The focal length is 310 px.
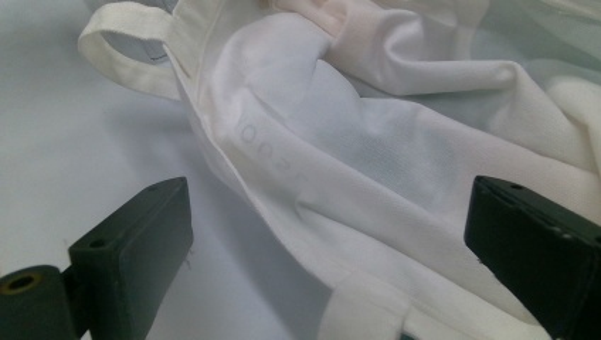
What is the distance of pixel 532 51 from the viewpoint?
0.203 m

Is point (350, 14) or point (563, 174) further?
point (350, 14)

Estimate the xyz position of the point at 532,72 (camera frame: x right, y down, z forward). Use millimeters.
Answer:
(153, -64, 201)

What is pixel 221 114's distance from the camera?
16.9cm

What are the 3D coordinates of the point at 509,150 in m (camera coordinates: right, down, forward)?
(0.105, -0.009, 0.154)

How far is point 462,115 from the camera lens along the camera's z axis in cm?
20.0

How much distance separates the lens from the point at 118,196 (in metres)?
0.207

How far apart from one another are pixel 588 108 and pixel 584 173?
0.114 feet

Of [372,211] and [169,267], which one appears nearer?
[169,267]

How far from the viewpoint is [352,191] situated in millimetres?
141

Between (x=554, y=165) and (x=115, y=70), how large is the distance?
27.4cm

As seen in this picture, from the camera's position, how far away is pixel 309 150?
5.63 inches

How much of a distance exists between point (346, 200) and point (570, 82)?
148mm

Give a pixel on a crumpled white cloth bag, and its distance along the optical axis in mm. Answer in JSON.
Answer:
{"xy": [367, 149], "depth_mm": 148}

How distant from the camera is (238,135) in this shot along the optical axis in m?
0.151

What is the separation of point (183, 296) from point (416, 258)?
12.0 centimetres

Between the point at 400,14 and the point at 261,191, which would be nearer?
the point at 261,191

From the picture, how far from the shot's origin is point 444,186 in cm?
15.7
